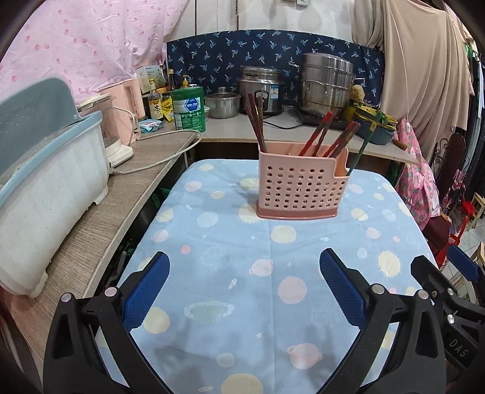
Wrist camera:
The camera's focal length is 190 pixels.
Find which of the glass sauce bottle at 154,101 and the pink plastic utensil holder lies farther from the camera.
glass sauce bottle
